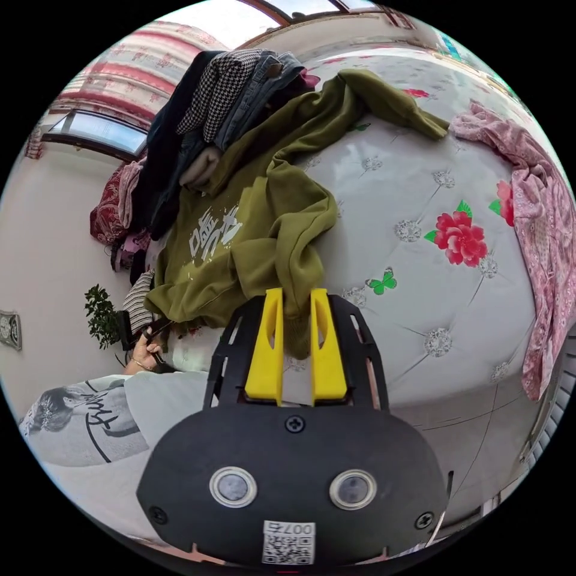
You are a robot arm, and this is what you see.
[request] Tell me the distance from the viewpoint to the bed at (420, 270). (Unit: centimeters) Number only.
[reply] 15.1
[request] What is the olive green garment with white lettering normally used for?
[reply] It is normally worn on the upper body to keep warm.
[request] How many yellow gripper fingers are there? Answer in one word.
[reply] Two
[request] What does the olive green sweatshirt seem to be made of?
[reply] It seems to be made of soft fabric.
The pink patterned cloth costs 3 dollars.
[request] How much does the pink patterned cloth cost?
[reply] The pink patterned cloth costs 3 dollars.
